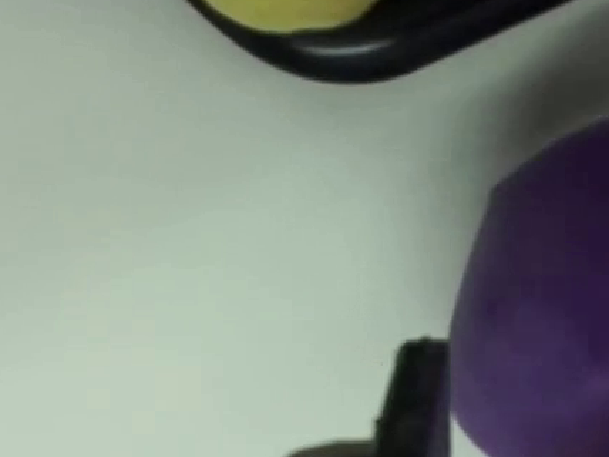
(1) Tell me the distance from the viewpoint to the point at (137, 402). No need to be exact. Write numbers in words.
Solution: Twenty-eight centimetres
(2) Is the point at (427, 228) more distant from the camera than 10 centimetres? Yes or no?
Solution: Yes
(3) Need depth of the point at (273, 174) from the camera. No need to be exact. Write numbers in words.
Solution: Twenty-five centimetres
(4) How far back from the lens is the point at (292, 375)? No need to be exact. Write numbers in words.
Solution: Twenty-seven centimetres
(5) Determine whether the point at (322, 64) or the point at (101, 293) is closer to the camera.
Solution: The point at (322, 64)
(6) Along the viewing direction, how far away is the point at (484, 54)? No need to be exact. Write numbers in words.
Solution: Twenty-three centimetres
